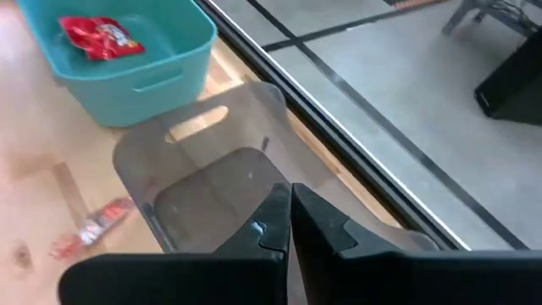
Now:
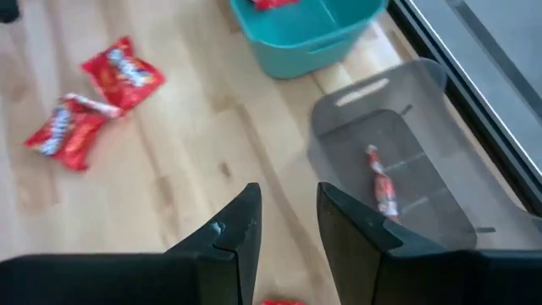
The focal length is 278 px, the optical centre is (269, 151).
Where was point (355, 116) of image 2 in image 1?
[210, 158]
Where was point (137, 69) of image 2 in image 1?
out of view
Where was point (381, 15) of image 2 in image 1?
[234, 63]
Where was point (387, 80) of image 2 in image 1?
[227, 109]
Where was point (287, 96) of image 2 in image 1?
hidden
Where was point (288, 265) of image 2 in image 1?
out of view
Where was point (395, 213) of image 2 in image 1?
hidden
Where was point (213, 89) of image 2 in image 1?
[21, 149]
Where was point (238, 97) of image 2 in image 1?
[58, 155]
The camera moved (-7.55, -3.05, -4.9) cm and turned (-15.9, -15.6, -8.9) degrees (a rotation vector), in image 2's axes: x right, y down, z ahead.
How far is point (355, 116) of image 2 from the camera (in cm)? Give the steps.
In image 1: (210, 158)
Lens distortion: small
Corrected for the turn = (210, 158) rotated by (15.9, 15.6, 8.9) degrees = (292, 76)
Parallax in x = 292 - 355 = -63 px
Pixels from centre = 292 - 269 = 23 px
Depth = (focal length · move right - pixels from centre · move ahead) / parallax = (278 · (-7.55) - 23 · (-4.9)) / (-63) = (-2098.9 - (-112.7)) / (-63) = -1986.2 / (-63) = 31.5 cm
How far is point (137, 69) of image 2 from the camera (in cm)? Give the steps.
In image 1: out of view, so can't triangulate
Estimated depth ≈ 32.0 cm
